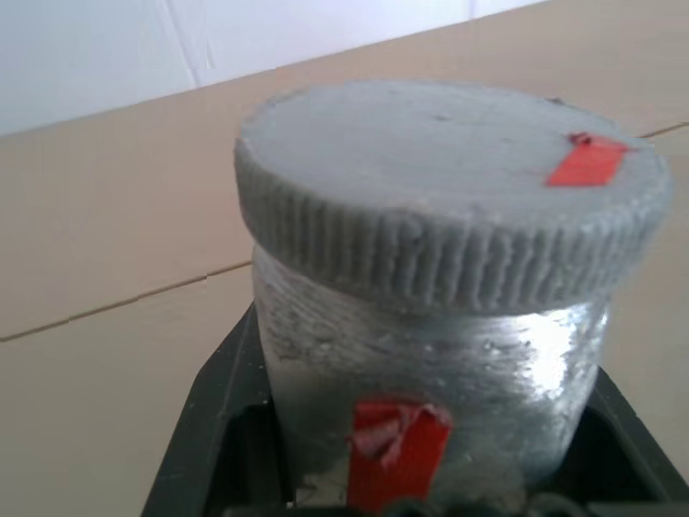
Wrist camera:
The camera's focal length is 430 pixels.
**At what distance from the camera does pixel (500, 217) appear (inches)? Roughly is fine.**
2 in

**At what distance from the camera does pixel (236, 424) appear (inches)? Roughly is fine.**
2 in

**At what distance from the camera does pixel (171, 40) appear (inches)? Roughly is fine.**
22 in

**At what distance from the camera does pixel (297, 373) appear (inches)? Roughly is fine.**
2 in

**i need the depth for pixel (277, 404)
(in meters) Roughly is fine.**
0.06 m

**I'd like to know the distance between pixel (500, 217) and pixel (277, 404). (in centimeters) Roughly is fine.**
4 cm

